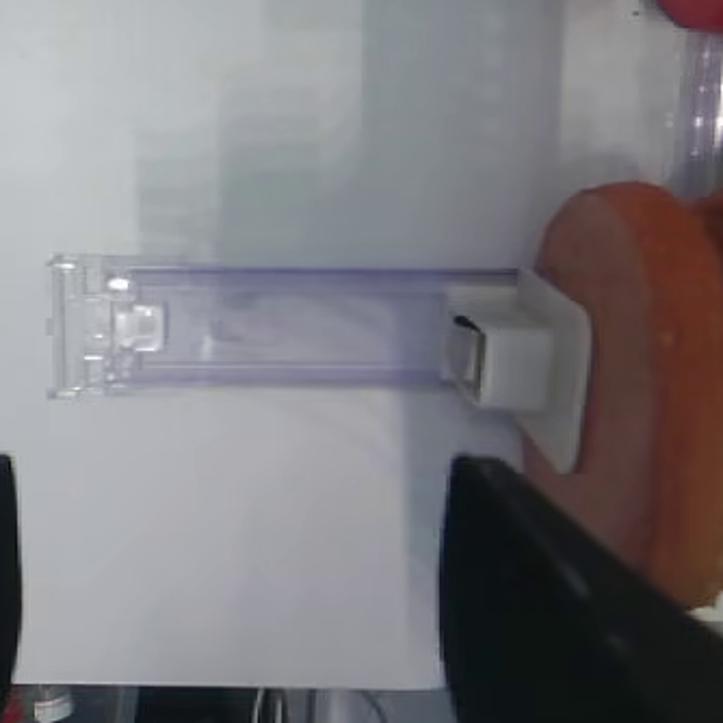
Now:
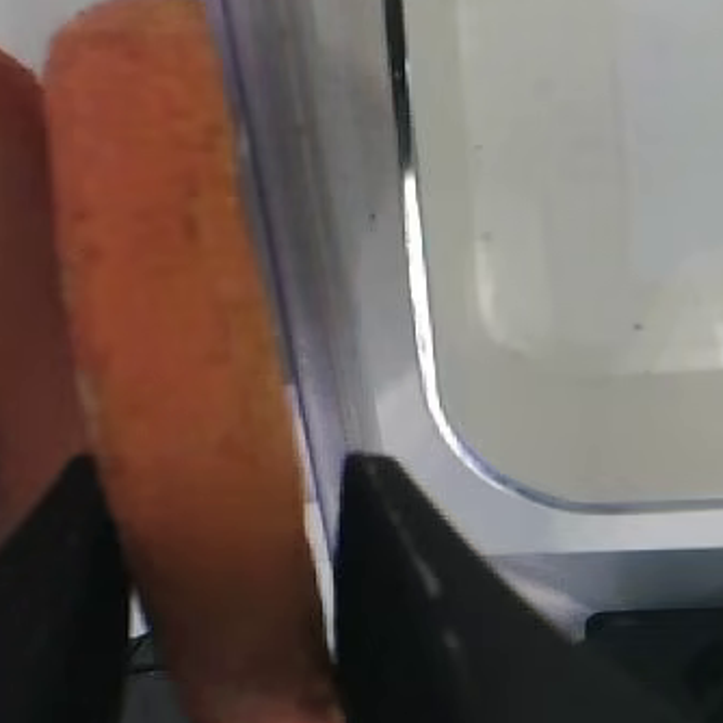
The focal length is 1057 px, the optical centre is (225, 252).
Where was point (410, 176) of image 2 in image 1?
out of view
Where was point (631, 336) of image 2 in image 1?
out of view
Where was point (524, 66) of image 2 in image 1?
out of view
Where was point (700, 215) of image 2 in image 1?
out of view
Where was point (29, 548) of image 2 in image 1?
on the gripper
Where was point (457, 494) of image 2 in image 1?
out of view
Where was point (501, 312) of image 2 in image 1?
out of view
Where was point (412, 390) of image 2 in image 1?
out of view
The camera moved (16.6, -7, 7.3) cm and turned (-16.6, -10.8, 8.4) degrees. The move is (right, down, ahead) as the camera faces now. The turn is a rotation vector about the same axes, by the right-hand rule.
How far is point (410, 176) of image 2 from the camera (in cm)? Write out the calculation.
Match in image 1: out of view, so can't triangulate
Depth ≈ 16.0 cm
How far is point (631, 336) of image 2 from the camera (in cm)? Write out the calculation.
Match in image 1: out of view, so can't triangulate
Depth ≈ 18.9 cm
